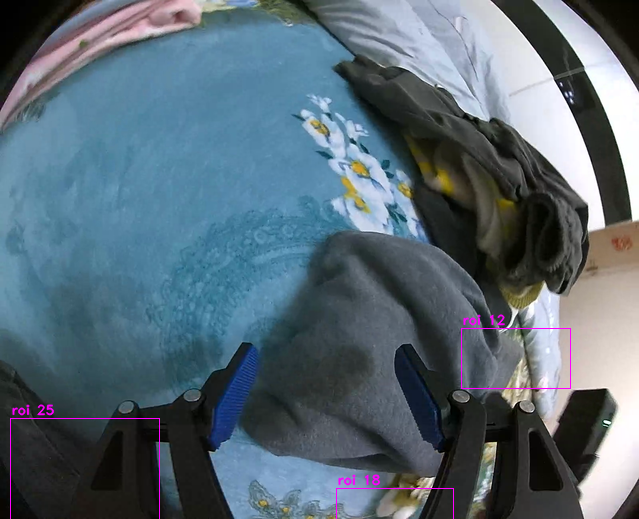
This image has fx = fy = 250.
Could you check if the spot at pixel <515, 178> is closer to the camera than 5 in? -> No.
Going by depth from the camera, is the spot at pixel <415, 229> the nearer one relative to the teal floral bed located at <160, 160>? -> No.
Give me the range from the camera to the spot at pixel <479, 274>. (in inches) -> The z-distance from the camera to the spot at pixel <479, 274> is 11.3 in.
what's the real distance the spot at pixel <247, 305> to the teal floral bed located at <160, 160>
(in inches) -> Going straight from the spot at pixel <247, 305> to the teal floral bed located at <160, 160> covers 5.4 in.
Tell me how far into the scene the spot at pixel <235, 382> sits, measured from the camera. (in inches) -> From the lens, the spot at pixel <235, 382> is about 3.3 in away.
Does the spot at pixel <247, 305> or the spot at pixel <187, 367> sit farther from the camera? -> Of the spot at pixel <247, 305> and the spot at pixel <187, 367>, the more distant from the viewpoint is the spot at pixel <247, 305>.
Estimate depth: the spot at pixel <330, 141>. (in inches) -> From the viewpoint of this photo, the spot at pixel <330, 141> is 9.4 in away.
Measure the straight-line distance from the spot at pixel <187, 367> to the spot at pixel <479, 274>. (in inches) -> The segment joining the spot at pixel <187, 367> and the spot at pixel <479, 274> has a length of 13.7 in.
